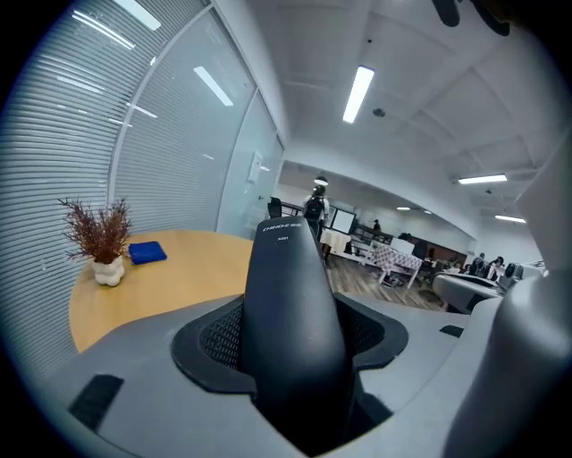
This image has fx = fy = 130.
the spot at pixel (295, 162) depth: 3.20 metres
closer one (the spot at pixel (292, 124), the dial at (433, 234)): Dial not found
